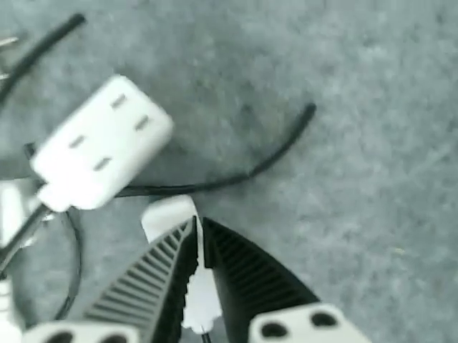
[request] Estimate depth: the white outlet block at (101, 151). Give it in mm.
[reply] 113
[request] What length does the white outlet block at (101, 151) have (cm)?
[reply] 5.3
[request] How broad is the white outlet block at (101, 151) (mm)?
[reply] 30
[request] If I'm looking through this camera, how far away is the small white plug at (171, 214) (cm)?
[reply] 12.9
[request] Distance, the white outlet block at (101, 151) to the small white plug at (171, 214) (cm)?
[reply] 3.6
